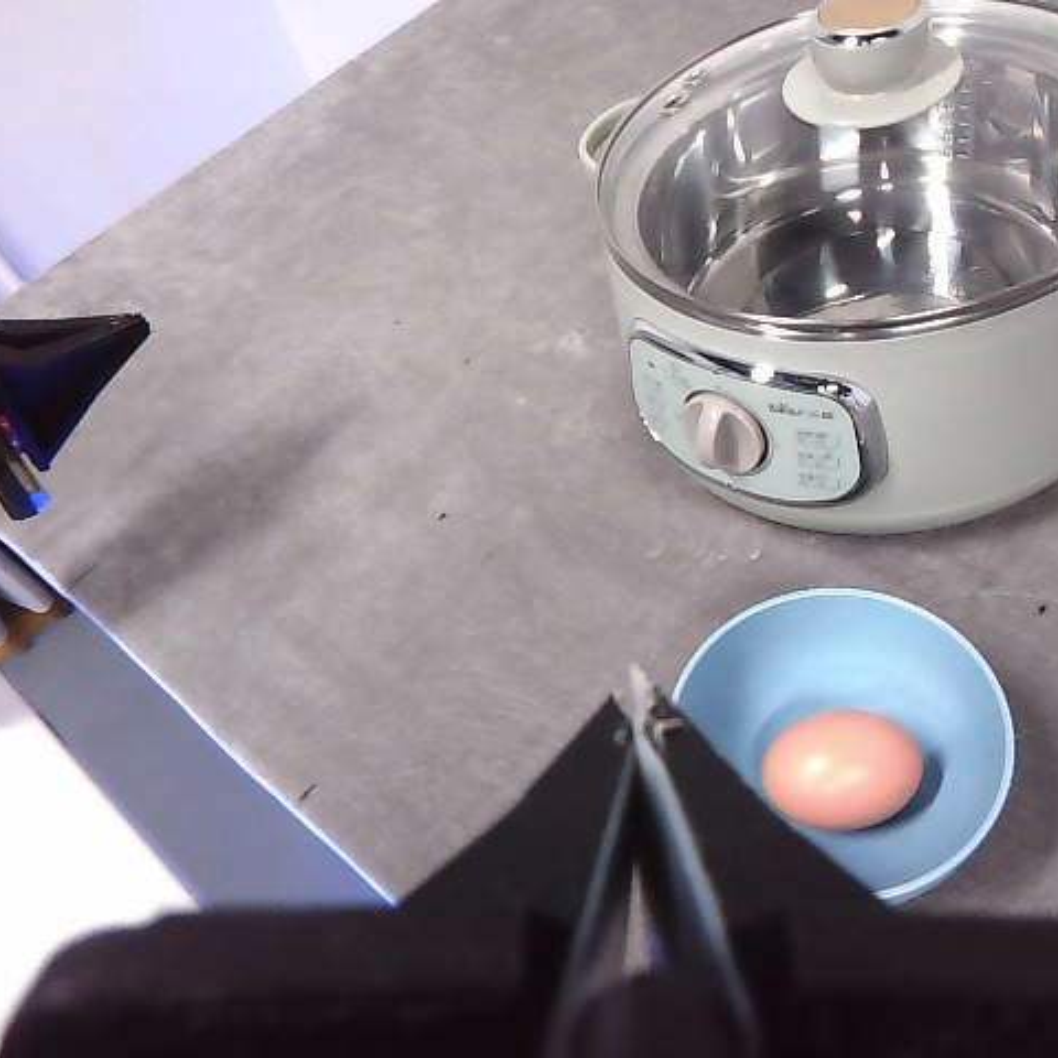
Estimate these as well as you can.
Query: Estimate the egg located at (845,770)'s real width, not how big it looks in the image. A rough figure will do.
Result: 0.06 m.
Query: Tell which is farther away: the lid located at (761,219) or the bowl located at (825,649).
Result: The lid.
